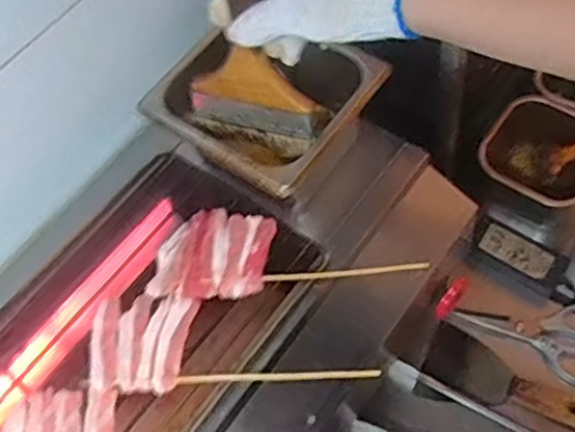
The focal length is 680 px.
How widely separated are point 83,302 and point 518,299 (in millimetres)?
485

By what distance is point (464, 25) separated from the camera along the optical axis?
1.464 feet

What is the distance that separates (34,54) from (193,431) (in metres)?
0.453

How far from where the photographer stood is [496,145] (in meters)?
0.835

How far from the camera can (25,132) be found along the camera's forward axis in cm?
77.5

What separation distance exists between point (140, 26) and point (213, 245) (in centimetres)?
30.5

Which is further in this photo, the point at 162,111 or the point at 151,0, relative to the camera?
the point at 151,0

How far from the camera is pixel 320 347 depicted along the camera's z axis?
84.3 cm

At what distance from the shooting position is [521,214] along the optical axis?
0.834 meters

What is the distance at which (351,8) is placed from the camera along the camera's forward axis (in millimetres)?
441

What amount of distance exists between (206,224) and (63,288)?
0.597ft

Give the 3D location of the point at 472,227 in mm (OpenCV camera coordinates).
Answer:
(223, 14, 806)

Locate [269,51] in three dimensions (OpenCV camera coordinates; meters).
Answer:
(-0.014, -0.128, 0.526)

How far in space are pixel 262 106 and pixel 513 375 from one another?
0.431 m

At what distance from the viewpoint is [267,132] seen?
576mm

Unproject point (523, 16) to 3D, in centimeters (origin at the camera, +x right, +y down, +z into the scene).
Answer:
(15.3, -12.9, 42.5)

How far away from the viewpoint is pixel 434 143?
76.3cm

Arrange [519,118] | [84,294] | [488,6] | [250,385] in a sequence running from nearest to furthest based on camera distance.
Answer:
1. [488,6]
2. [250,385]
3. [84,294]
4. [519,118]

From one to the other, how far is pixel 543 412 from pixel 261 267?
36.3cm

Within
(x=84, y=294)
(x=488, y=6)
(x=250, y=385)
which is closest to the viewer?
(x=488, y=6)

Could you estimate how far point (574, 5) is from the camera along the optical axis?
0.411 metres

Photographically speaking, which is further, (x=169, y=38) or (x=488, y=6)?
(x=169, y=38)

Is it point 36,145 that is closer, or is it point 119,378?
point 119,378
